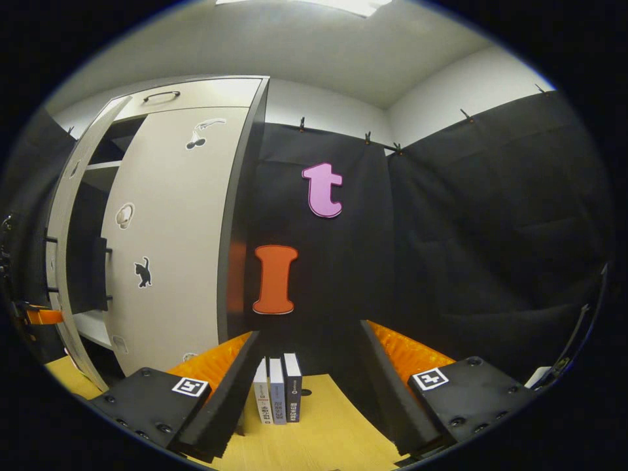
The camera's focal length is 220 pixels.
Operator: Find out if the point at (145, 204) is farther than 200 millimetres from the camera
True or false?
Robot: true
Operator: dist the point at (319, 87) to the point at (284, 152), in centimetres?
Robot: 127.3
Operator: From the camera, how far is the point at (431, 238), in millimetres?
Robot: 752
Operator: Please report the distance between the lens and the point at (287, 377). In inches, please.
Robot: 14.9
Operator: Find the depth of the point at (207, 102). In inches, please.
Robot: 13.0
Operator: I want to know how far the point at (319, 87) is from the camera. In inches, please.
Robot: 57.5
